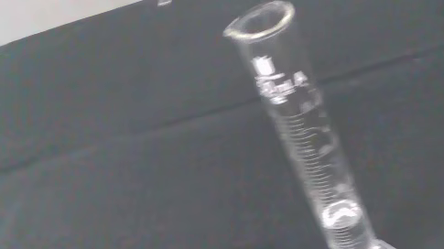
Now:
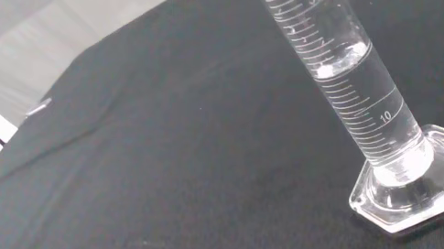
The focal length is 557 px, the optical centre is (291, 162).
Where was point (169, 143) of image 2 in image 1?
[133, 198]
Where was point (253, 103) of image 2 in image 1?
[217, 175]
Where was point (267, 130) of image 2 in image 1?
[236, 207]
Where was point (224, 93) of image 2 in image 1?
[186, 157]
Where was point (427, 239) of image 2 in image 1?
out of view
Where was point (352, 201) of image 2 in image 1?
out of view
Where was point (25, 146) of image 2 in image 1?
out of view
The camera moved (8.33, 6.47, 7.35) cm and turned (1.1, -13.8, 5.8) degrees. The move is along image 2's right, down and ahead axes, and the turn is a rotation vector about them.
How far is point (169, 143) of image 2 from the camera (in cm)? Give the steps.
In image 1: (133, 198)
Lens distortion: small
Without the rotation = (133, 198) rotated by (-1.1, 13.8, -5.8) degrees = (276, 216)
Disparity in x = 276 - 169 = 107 px
Pixels from centre = 276 - 291 = -15 px
Depth = (focal length * move right - pixels from centre * move ahead) / disparity = (557 * 8.33 - (-15) * 7.35) / 107 = (4639.81 - (-110.25)) / 107 = 4750.06 / 107 = 44.4 cm
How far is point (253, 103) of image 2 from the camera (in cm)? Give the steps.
In image 1: (217, 175)
Lens distortion: small
Without the rotation = (217, 175) rotated by (-1.1, 13.8, -5.8) degrees = (354, 186)
Disparity in x = 354 - 253 = 101 px
Pixels from centre = 354 - 291 = 63 px
Depth = (focal length * move right - pixels from centre * move ahead) / disparity = (557 * 8.33 - 63 * 7.35) / 101 = (4639.81 - 463.05) / 101 = 4176.76 / 101 = 41.4 cm
